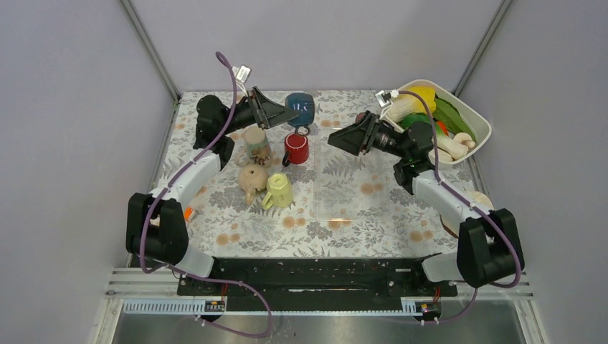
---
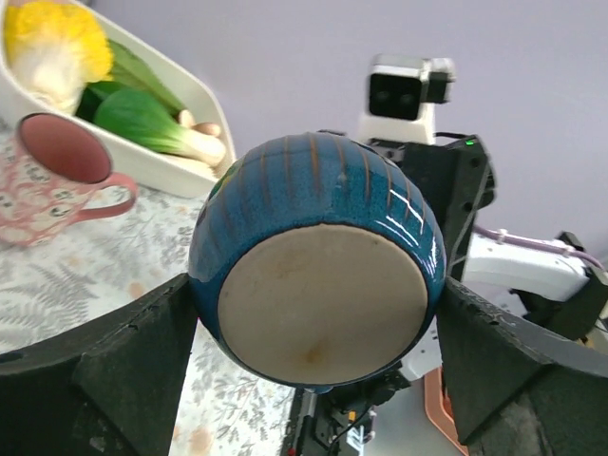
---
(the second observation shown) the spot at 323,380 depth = 14 centimeters
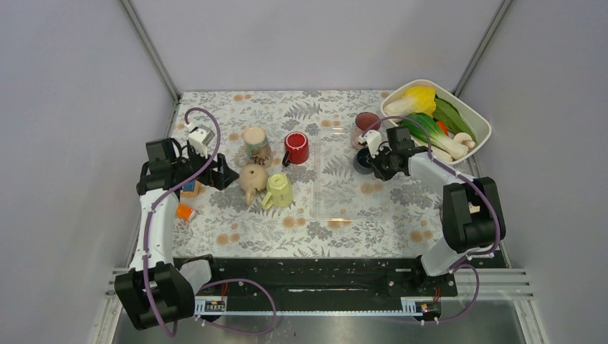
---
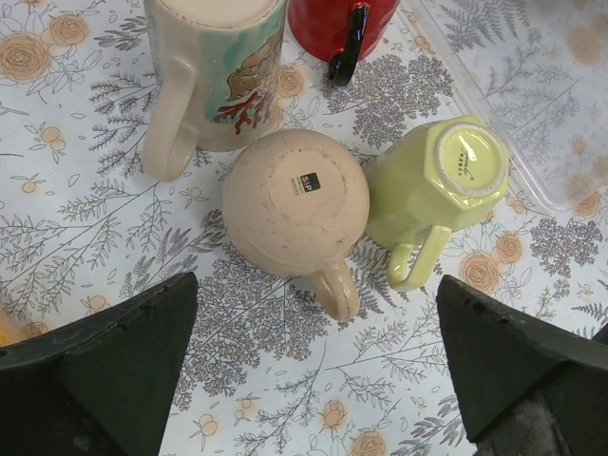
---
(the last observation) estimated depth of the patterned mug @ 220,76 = 23 centimeters
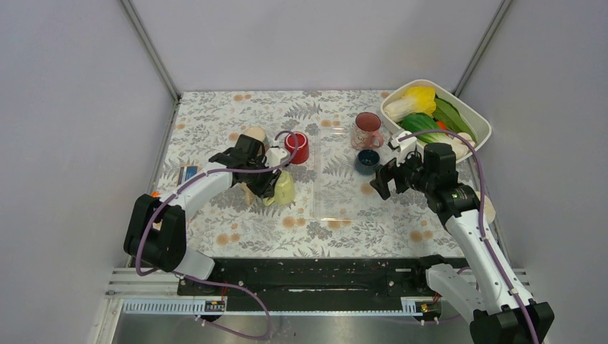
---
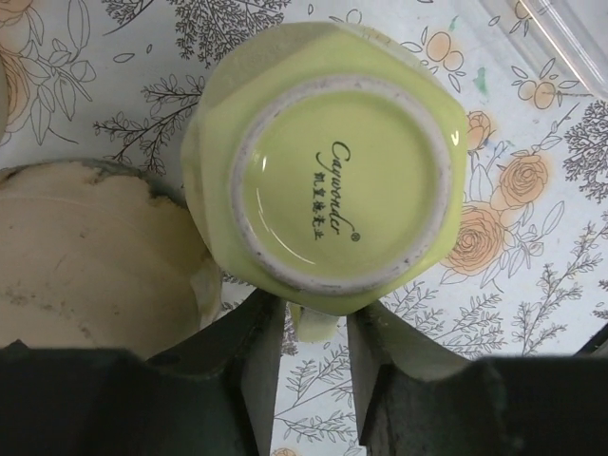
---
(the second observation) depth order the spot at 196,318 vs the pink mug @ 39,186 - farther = the pink mug @ 39,186
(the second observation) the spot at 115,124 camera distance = 55 centimeters
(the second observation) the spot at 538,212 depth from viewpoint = 81 centimeters
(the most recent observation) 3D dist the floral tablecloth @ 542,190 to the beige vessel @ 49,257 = 22 centimeters
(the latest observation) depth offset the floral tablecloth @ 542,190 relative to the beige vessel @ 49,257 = 10 centimeters
